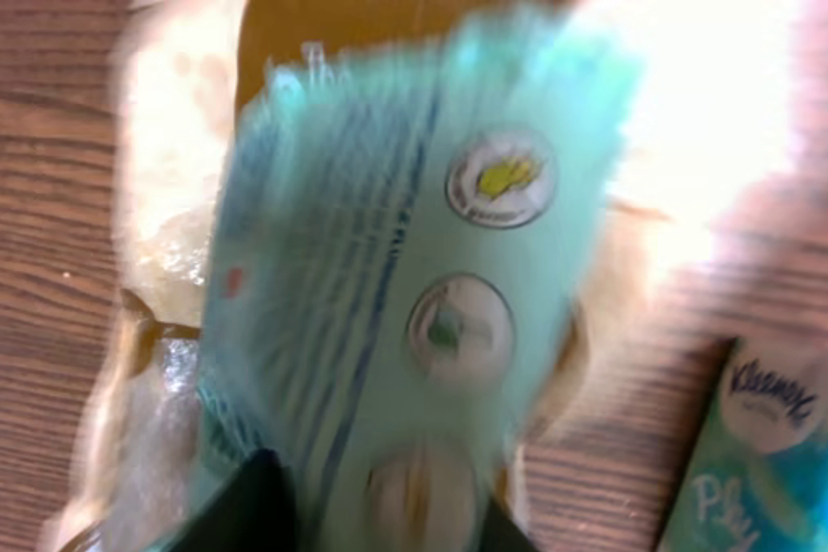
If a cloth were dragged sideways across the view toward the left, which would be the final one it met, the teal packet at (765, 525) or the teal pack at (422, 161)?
The teal pack
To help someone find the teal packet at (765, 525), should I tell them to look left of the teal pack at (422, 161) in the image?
No
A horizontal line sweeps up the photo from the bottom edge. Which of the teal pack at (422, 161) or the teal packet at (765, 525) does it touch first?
The teal packet
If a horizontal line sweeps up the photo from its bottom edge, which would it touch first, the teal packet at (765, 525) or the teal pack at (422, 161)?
The teal packet
